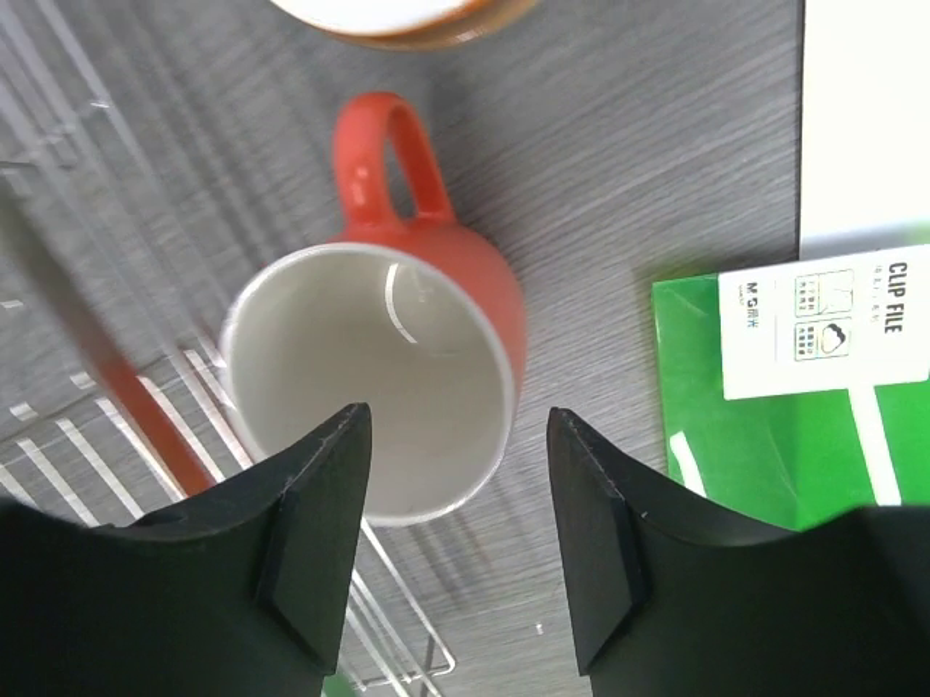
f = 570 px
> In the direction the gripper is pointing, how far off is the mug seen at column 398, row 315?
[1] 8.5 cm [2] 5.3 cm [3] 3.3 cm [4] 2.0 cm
[1]
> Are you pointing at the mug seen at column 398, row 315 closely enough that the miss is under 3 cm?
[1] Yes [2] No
[2]
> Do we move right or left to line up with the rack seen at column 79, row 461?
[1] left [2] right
[1]
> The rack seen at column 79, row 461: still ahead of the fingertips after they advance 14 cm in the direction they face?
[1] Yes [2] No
[2]
